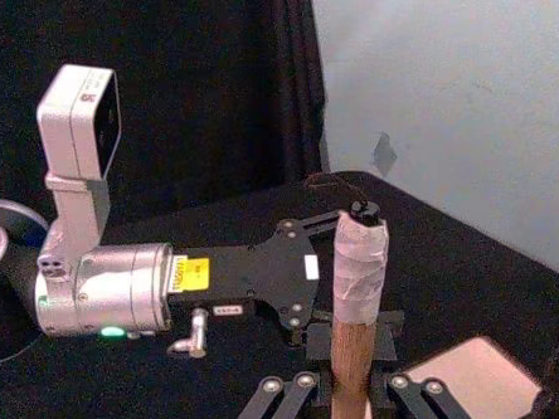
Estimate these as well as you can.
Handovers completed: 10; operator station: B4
(1) Report the depth value at the point located at (356, 282).
Solution: 0.122 meters
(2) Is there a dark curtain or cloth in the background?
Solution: Yes, there is.
(3) please estimate depth for pixel (137, 10)
Solution: 0.798 meters
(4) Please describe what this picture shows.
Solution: A silver and black robotic arm with an attached camera module extends across a dark surface toward an upright wooden stick wrapped in whitish material at its top, which is positioned between the gripper fingers at the bottom of the view.
(5) Which is closer to where the photo was taken from, pixel (397, 25) or pixel (127, 183)?
Solution: pixel (397, 25)
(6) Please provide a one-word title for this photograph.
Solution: Robotics
(7) Not the pixel distance, the real one: how far is the point located at (356, 282) from pixel (397, 25)?
Solution: 0.630 meters
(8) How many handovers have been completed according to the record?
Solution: The record states that 10 handovers have been completed.
